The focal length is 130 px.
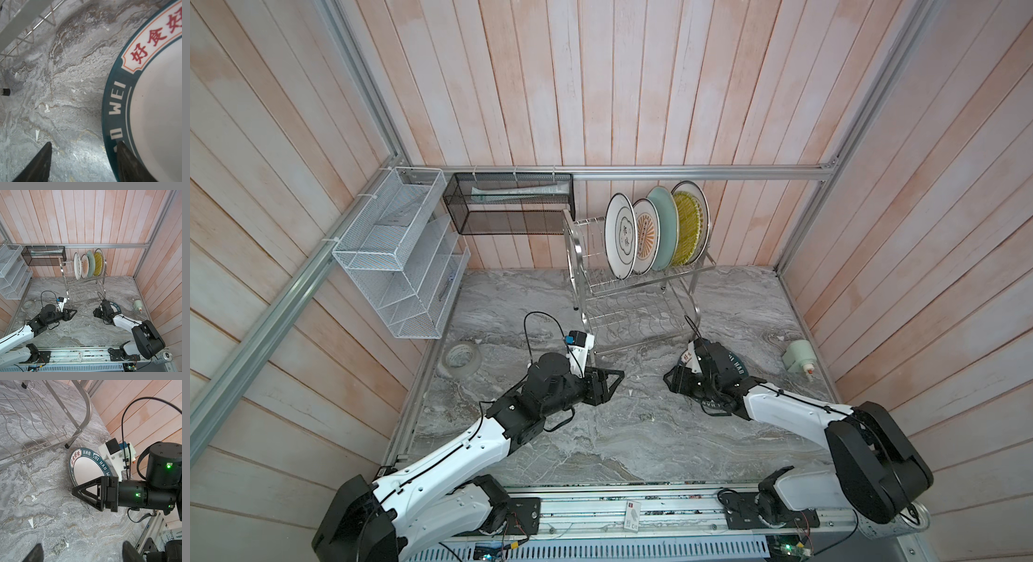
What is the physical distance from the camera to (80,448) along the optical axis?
1.456ft

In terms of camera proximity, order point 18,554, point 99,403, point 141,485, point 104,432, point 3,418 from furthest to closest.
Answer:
point 99,403, point 104,432, point 3,418, point 141,485, point 18,554

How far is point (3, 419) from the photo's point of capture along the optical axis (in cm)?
31.4

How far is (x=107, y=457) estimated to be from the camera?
29.8 cm

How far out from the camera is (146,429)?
0.67 m

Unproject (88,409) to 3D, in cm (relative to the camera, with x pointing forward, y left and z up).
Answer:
(34.6, 0.9, 15.1)

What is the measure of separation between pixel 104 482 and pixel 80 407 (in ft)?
1.59

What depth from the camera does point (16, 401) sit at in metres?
0.37

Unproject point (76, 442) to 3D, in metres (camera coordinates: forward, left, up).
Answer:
(0.476, 0.055, 0.095)

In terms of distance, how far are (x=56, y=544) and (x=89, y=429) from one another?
0.46 meters

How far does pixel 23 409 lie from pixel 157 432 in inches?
23.02

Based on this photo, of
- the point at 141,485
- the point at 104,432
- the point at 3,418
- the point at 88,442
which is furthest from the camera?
the point at 104,432

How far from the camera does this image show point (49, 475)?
334 mm

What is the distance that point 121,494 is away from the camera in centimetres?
27.3

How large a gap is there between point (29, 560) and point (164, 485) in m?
0.23

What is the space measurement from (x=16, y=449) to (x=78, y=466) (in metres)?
0.19

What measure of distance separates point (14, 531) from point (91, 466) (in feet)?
0.99

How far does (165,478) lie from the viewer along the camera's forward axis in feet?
0.74

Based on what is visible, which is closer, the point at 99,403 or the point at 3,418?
the point at 3,418

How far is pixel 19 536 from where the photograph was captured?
230mm

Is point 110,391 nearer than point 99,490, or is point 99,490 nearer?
point 99,490

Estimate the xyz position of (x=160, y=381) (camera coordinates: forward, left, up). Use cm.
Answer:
(61.0, -30.8, 36.9)

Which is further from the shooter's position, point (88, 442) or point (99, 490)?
point (88, 442)
